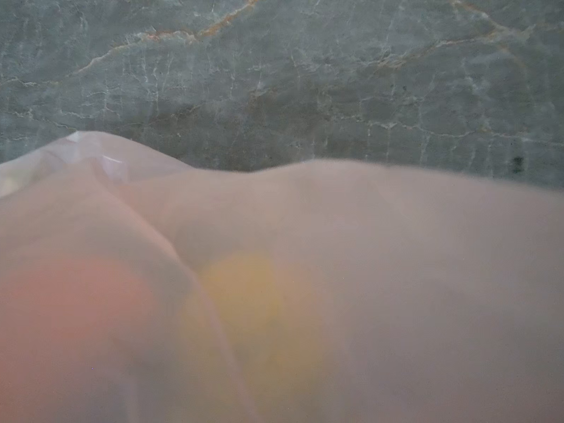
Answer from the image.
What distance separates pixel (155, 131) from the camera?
0.168 m
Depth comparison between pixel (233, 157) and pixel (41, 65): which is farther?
pixel (41, 65)
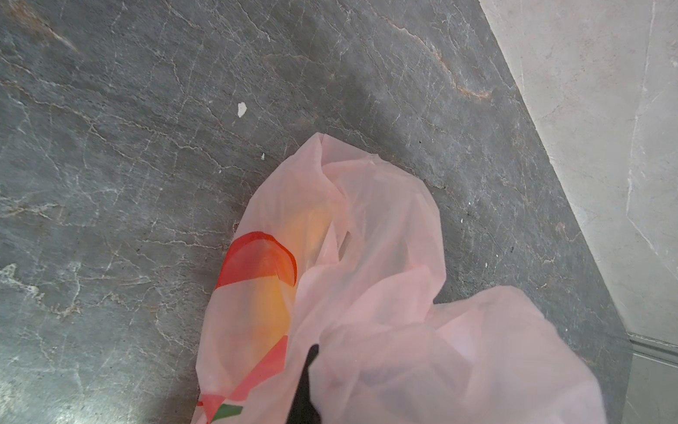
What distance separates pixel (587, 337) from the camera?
0.566 m
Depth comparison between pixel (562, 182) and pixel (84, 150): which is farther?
pixel (562, 182)
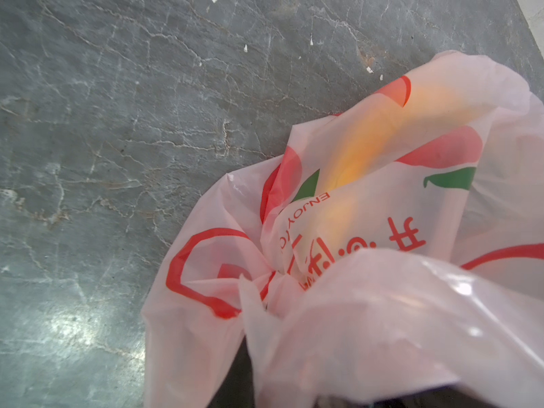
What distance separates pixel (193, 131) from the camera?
0.138 m
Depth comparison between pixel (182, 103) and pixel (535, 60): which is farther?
pixel (535, 60)
